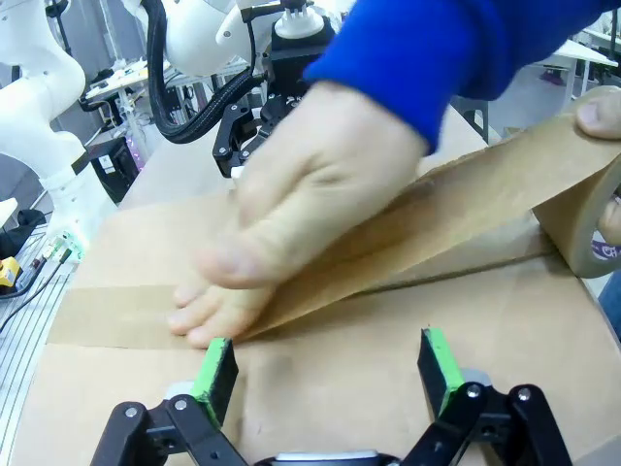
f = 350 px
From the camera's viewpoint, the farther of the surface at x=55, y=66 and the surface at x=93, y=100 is the surface at x=93, y=100.
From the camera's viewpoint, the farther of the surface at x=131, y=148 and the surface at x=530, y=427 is the surface at x=131, y=148.
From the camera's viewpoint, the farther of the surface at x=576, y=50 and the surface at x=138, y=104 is the surface at x=138, y=104.
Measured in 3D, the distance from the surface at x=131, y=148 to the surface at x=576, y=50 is 8.7ft.
